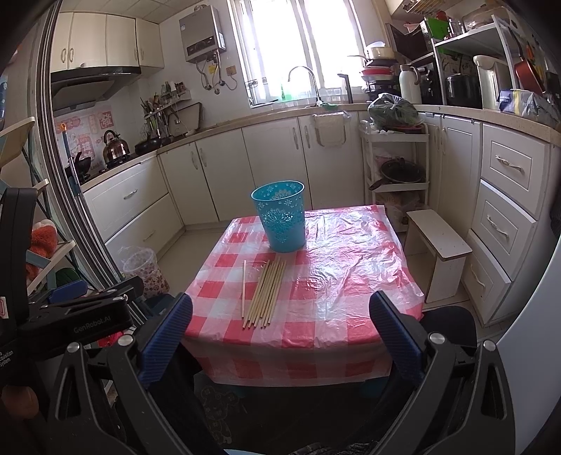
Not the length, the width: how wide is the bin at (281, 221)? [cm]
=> About 11.3 centimetres
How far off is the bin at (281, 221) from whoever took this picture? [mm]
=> About 511 millimetres
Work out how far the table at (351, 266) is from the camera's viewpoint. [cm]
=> About 46.8 centimetres
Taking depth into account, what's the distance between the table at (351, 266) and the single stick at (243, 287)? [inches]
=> About 9.7 inches
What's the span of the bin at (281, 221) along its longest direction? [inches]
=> About 7.7 inches
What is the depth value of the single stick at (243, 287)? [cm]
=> About 47.4 centimetres
